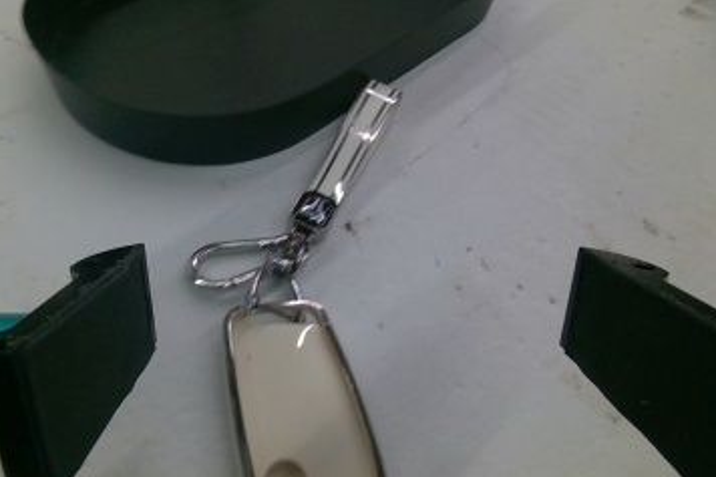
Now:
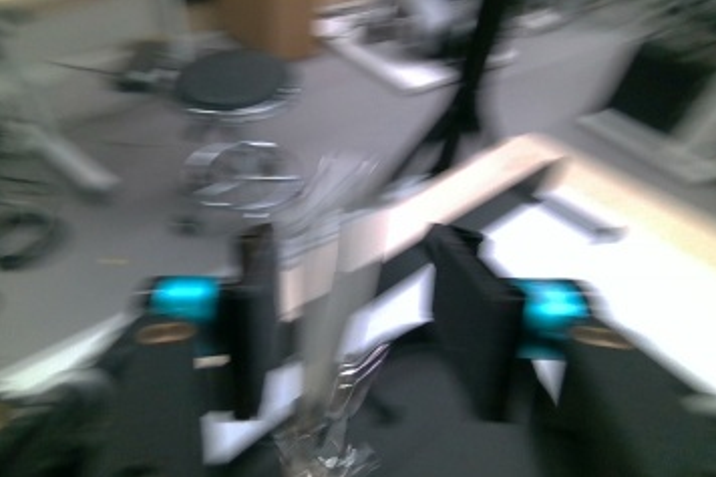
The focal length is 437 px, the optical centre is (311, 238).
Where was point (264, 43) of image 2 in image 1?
out of view
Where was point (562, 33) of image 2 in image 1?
out of view
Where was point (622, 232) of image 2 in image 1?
out of view
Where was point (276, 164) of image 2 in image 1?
out of view
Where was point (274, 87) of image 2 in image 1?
out of view
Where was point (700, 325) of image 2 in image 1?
out of view
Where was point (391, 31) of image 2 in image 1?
out of view
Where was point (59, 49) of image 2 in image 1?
out of view
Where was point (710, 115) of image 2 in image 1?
out of view
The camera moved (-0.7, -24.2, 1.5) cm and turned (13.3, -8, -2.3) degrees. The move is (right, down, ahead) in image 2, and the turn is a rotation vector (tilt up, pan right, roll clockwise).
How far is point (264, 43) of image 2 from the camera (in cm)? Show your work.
Same point in image 1: out of view, so can't triangulate
Depth by eye ≈ 206.4 cm
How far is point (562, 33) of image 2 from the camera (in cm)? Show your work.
Same point in image 1: out of view, so can't triangulate
Depth by eye ≈ 244.4 cm
